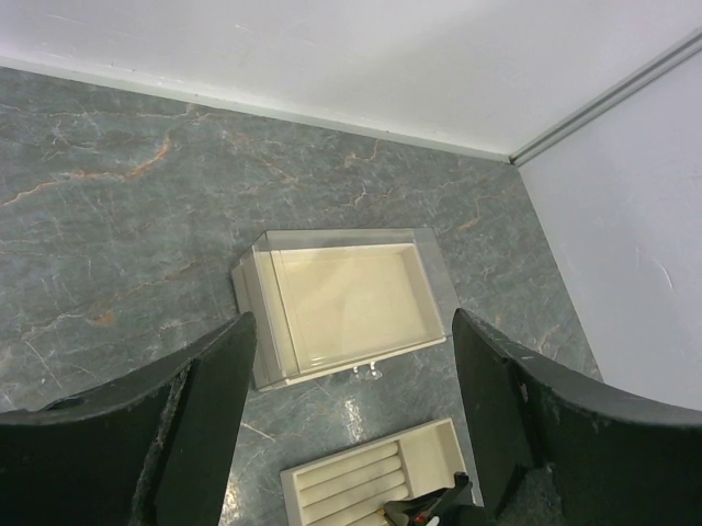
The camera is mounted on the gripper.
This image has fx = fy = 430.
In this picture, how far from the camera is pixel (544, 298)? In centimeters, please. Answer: 83.3
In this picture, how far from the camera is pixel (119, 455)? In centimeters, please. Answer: 6.4
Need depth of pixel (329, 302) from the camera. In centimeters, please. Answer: 48.6
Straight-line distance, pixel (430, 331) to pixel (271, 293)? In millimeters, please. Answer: 228
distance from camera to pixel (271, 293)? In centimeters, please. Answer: 41.0
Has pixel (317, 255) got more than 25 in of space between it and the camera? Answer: no
